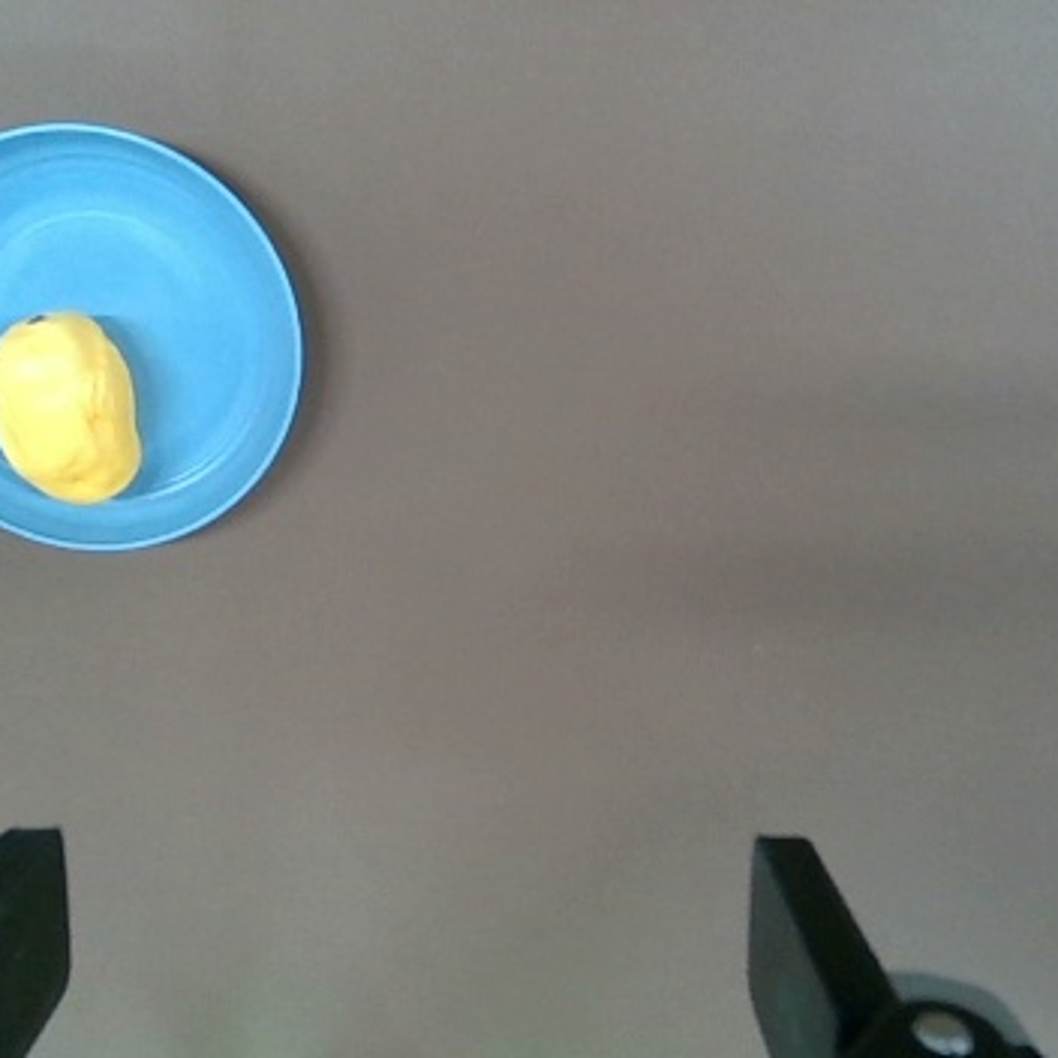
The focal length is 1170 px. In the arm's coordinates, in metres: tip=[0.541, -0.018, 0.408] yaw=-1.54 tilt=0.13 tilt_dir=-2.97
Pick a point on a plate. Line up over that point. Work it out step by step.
Plate: pixel (91, 220)
Where the gripper would land: (449, 354)
Gap right in the image ≈ -0.163 m
Gap up in the image ≈ 0.065 m
Image right, in the arm's axes = (cos(yaw), sin(yaw)) = (cos(-1.54), sin(-1.54)) = (0.031, -1.000)
Image up, in the arm's axes = (-sin(yaw), cos(yaw)) = (1.000, 0.031)
Move = gap right × image right + gap up × image up = -0.163 × (0.031, -1.000) + 0.065 × (1.000, 0.031) = (0.060, 0.165) m
New position = tip + move = (0.541, -0.018) + (0.060, 0.165) = (0.601, 0.147) m
Length of the move = √(0.060² + 0.165²) = 0.176 m
Lined up before moving (within 0.02 m)? 0.176 ≥ 0.02, so no
